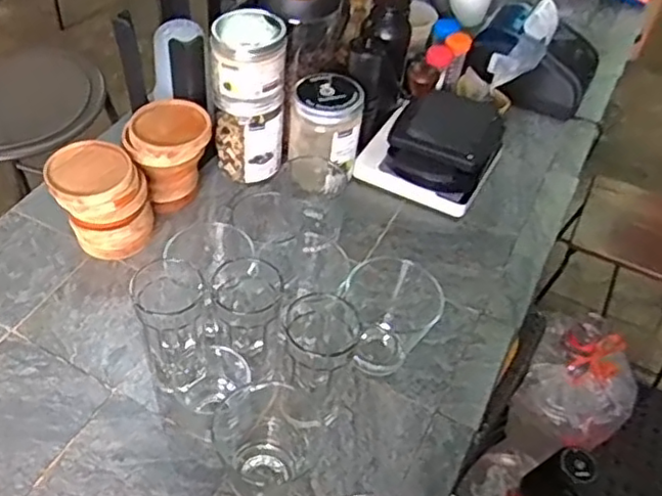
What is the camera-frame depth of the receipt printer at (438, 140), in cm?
87.7
